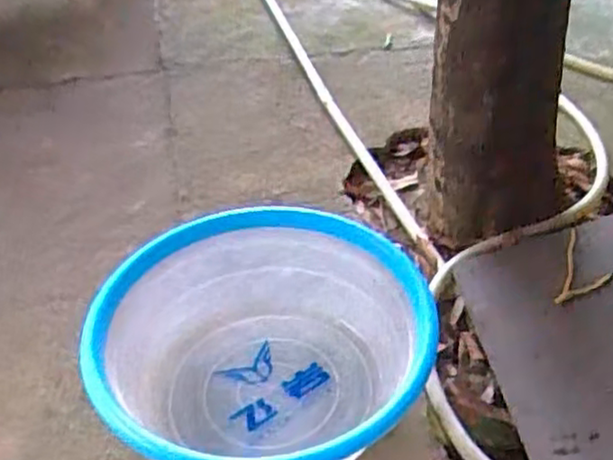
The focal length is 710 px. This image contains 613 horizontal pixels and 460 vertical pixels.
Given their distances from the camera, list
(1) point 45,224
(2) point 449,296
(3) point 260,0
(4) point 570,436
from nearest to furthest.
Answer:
(4) point 570,436 < (2) point 449,296 < (1) point 45,224 < (3) point 260,0

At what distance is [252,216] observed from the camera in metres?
0.957

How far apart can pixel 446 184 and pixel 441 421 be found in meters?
0.376

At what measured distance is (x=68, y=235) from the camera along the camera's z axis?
1.134 meters

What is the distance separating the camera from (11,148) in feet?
4.421

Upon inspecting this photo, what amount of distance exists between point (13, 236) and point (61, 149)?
24.4cm

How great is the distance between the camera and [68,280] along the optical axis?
1045mm

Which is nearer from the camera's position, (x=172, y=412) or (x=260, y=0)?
(x=172, y=412)

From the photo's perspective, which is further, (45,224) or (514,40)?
(45,224)

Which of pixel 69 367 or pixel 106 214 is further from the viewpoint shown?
pixel 106 214

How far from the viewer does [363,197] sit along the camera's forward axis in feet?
4.022

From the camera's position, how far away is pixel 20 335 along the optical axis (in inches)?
39.47

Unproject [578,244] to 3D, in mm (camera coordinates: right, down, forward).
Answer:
(398, 22, 1006)

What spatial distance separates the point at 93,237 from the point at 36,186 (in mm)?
194

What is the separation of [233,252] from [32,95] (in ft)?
2.154

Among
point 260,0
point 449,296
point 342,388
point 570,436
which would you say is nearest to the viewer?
point 570,436

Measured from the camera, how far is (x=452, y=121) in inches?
40.40

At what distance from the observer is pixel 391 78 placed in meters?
1.473

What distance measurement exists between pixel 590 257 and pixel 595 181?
0.262 m

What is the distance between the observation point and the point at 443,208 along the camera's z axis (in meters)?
1.101

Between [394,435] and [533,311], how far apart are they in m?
0.276

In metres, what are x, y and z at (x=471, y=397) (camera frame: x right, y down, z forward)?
(0.213, 0.216, 0.897)

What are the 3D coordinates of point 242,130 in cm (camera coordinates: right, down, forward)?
(-11.5, -18.1, 131.5)
